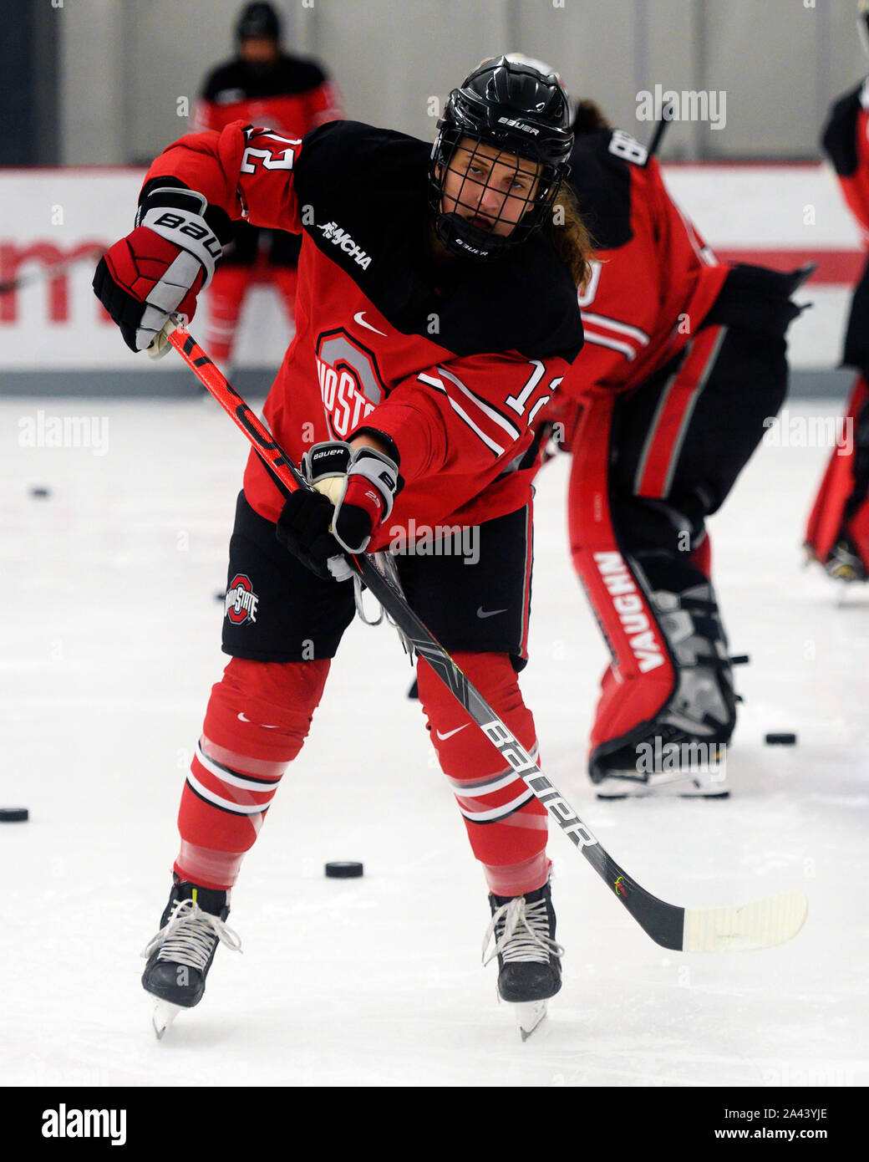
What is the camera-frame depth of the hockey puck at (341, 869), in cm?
457.8
